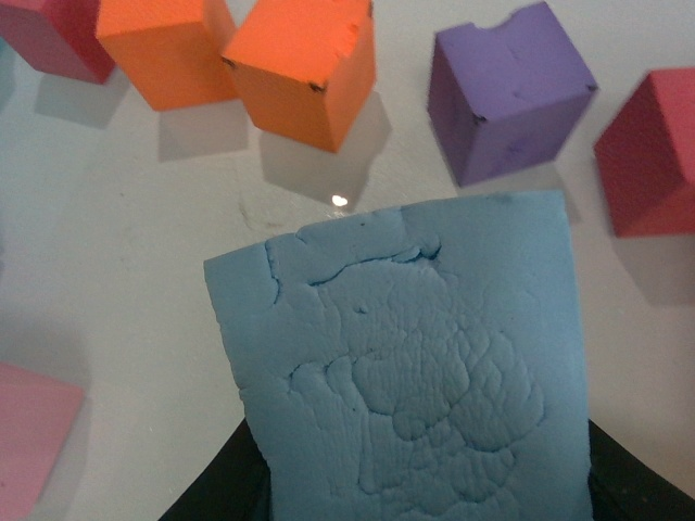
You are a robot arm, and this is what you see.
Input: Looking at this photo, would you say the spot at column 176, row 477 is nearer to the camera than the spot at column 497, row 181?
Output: yes
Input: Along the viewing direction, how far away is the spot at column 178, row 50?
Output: 250 mm
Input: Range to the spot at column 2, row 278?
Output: 266 mm
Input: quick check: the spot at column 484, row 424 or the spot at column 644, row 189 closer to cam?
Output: the spot at column 484, row 424
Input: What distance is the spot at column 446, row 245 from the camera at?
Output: 69 mm
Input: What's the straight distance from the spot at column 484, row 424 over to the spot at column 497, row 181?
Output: 216 mm
